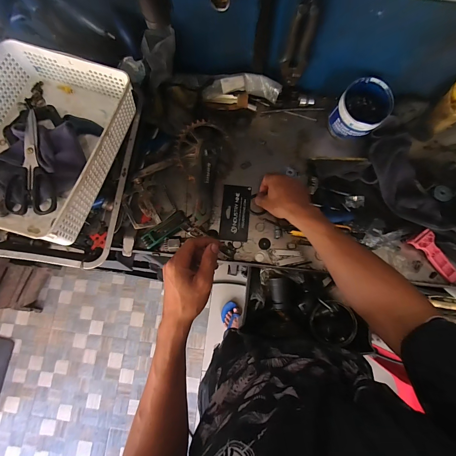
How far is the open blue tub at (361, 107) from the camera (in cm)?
58.7
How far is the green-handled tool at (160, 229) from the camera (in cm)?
57.3
